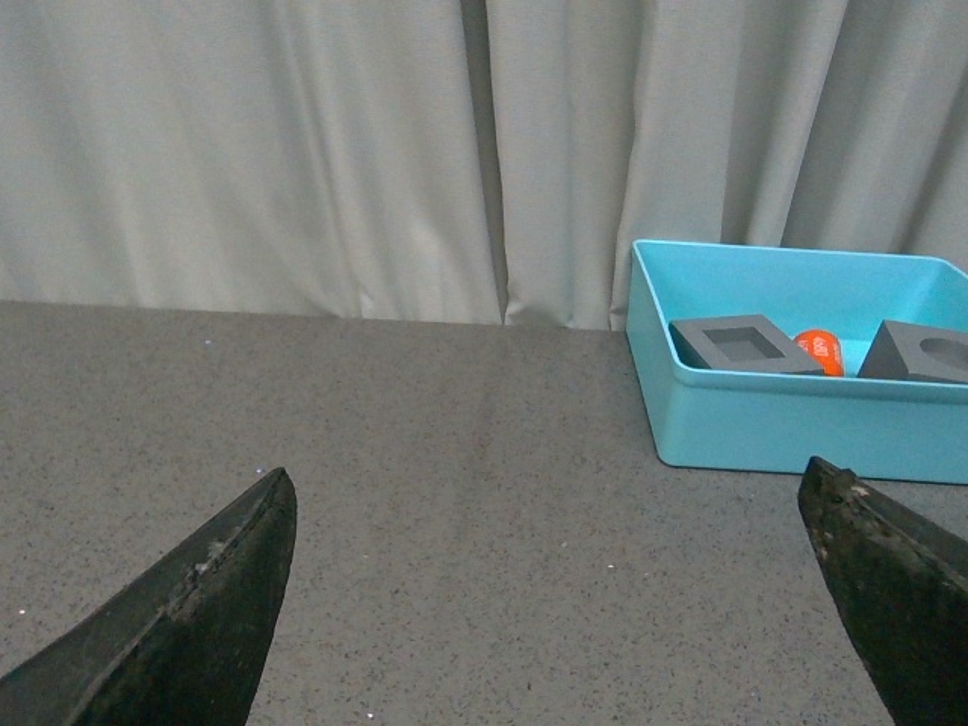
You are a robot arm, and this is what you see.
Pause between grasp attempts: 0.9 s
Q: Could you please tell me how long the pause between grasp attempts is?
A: 0.9 s
Q: Is the point near 787,424 on the gripper's right or left side?
A: right
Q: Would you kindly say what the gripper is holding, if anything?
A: Nothing; it's empty.
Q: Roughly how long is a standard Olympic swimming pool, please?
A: 50 metres
Q: 5.3 inches forward along the gripper axis — would that still leave it short of the point near 787,424? (Y/N)
A: Y
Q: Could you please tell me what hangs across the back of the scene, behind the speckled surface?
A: It is a pale grey curtain hanging in folds.
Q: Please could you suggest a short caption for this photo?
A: Robot gripper facing a nearly clear tabletop
